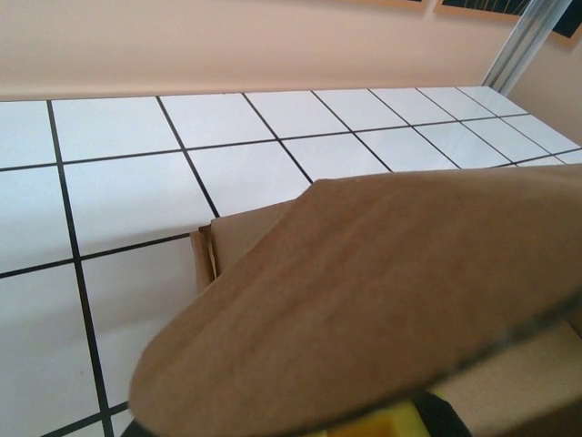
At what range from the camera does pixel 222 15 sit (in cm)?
39.2

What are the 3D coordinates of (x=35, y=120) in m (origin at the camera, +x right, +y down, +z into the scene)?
(-0.223, -0.088, 0.313)

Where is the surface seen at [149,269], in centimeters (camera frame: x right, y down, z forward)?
(-9.2, 3.2, 23.6)

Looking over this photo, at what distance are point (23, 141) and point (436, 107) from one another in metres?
0.513

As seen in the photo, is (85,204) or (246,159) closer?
(85,204)

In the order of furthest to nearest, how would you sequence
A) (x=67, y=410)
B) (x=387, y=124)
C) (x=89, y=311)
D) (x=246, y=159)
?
(x=387, y=124) → (x=246, y=159) → (x=89, y=311) → (x=67, y=410)

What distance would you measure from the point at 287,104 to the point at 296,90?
78 millimetres

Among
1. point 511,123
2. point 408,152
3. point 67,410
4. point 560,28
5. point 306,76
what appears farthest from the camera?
point 560,28

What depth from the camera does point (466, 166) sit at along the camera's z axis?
1.410ft

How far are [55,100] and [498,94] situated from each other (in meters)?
0.685

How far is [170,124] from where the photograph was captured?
35.5 centimetres

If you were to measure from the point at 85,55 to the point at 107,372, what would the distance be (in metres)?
0.319

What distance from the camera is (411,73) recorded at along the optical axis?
0.587 meters

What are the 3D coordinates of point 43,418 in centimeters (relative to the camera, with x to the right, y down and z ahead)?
(-11.6, 9.3, 16.8)

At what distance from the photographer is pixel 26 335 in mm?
191

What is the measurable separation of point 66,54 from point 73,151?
12.4cm

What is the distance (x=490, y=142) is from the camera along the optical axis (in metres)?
0.494

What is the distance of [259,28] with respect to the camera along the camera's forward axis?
16.58 inches

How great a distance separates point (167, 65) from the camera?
0.401 metres

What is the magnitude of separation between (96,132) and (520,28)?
2.326 feet

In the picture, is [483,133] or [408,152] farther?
[483,133]

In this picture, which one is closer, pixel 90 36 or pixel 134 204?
pixel 134 204

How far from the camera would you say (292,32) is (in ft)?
1.452
